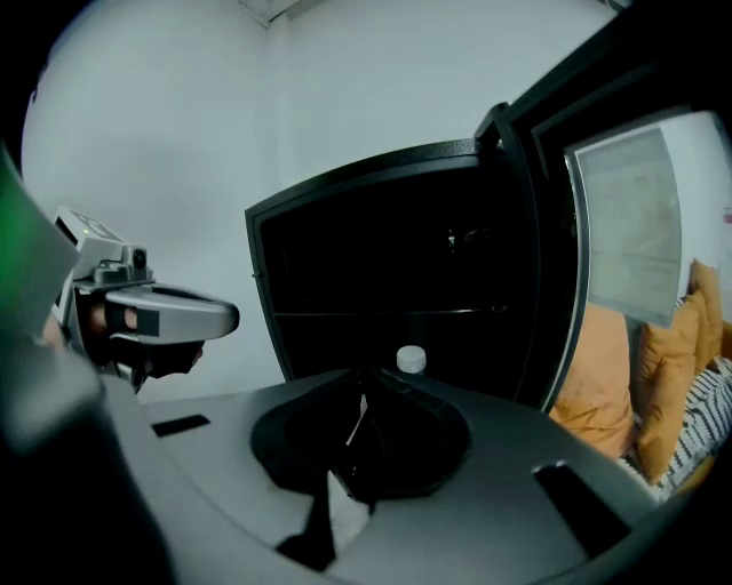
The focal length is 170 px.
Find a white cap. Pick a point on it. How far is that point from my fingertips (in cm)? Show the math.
Where the fingertips would meet: at (355, 368), depth ≈ 10.7 cm
White cap: at (411, 360), depth ≈ 21.9 cm
Forward = object depth - fingertip depth = 21.9 - 10.7 = 11.2 cm
Right of the fingertips ≈ 6.7 cm
Down from the fingertips ≈ 4.5 cm
Total distance = √(forward² + right² + down²) = √(11.2² + 6.7² + 4.5²) = 13.8 cm
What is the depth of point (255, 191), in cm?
57.9
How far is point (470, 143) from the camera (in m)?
0.125
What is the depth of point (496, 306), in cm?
15.5
